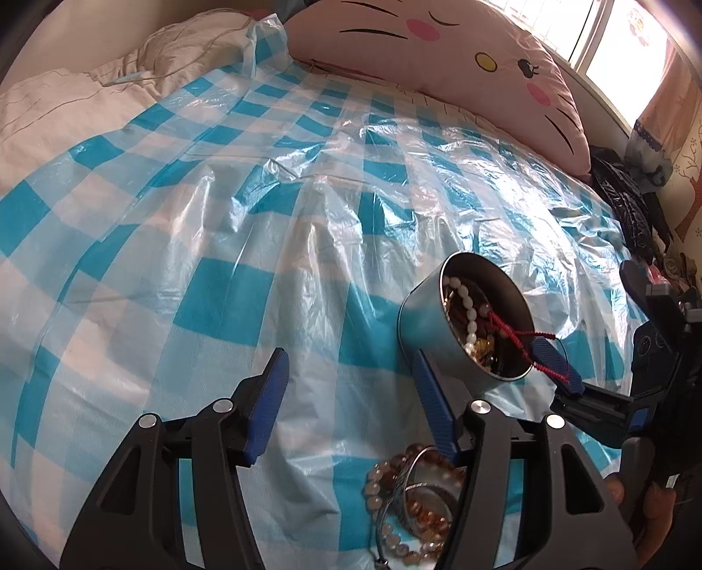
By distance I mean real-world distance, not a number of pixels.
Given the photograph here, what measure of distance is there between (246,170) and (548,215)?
0.465 metres

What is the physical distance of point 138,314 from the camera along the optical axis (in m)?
0.125

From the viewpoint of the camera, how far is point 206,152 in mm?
234

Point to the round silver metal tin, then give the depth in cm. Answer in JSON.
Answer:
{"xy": [443, 325], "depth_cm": 14.5}

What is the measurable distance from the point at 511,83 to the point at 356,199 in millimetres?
730

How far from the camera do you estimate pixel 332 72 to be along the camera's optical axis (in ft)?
1.892

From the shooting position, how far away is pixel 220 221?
0.629ft

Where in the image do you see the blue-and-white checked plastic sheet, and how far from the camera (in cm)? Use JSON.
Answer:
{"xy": [272, 228], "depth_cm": 20.2}

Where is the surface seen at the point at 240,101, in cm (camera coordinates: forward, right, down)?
(33.3, -17.3, -29.3)

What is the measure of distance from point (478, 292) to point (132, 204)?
28.9cm

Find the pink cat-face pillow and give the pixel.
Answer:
[439,57]

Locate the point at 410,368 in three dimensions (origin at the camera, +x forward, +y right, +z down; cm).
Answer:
(17.1, 4.1, 5.5)

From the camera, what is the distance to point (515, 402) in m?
0.174

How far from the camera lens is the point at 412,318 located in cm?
17.6

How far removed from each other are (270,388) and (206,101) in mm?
401

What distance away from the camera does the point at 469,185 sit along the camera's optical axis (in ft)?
1.197

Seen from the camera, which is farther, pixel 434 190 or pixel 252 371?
pixel 434 190

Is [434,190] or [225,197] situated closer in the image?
[225,197]

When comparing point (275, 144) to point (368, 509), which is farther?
point (275, 144)

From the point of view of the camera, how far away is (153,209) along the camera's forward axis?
163 millimetres
